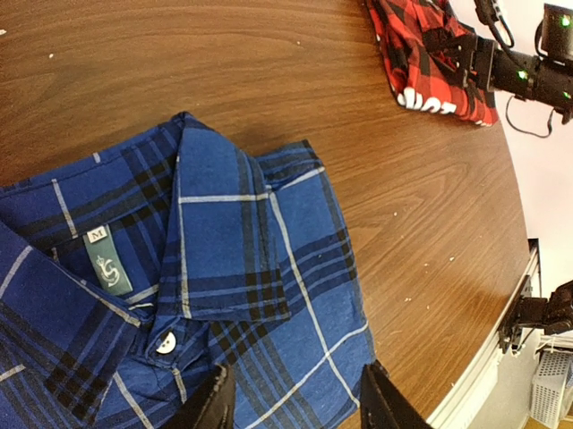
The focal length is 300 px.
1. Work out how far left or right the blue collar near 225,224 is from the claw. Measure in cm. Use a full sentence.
In the left-right direction, the blue collar near 225,224 is displaced from the claw by 4 cm left.
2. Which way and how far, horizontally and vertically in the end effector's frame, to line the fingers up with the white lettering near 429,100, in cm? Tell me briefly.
It's 15 cm right and 9 cm up.
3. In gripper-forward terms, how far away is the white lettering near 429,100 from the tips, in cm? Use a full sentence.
Ignoring sideways offset, the white lettering near 429,100 is ahead of the fingertips along the gripper's pointing direction by 28 cm.
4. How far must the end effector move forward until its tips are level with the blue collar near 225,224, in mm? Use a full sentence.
In the pointing direction, the distance still to close between the jaws and the blue collar near 225,224 is 82 mm.
